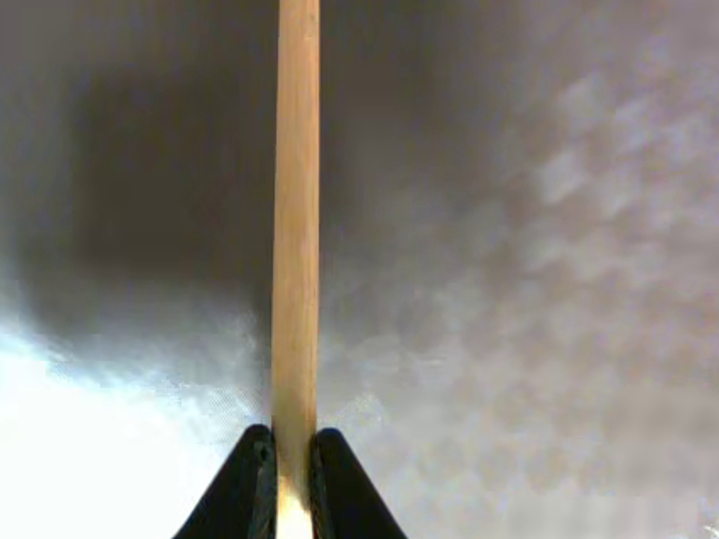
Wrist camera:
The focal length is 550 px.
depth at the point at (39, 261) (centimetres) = 10.0
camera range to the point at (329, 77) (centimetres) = 11.3
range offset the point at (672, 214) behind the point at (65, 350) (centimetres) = 5.0
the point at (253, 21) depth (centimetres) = 10.4
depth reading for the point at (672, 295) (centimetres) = 16.3
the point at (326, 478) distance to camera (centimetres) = 7.4
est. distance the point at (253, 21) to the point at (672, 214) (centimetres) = 12.0
